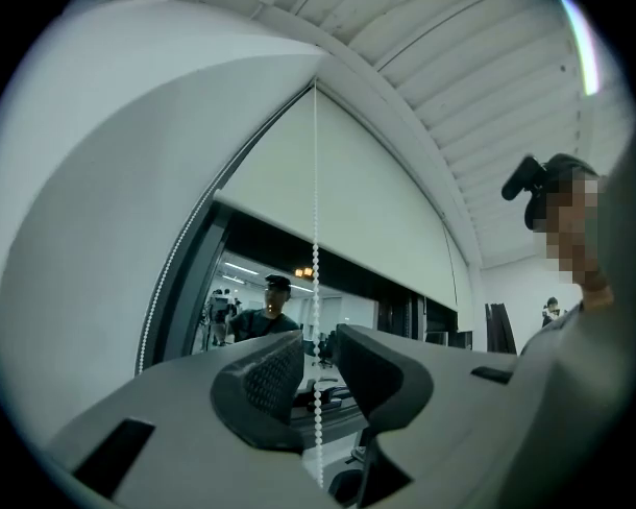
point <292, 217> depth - 32.4 cm
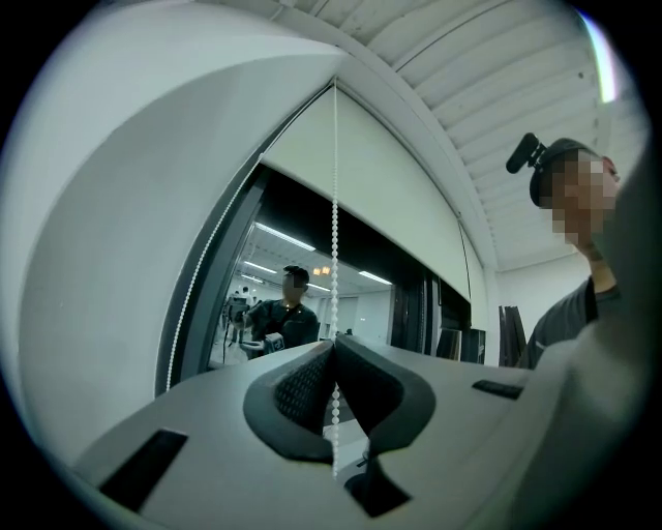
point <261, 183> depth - 34.5 cm
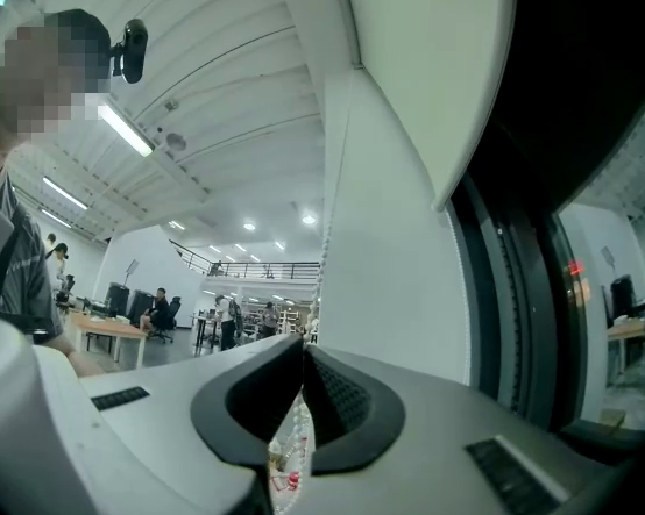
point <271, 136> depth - 131.4 cm
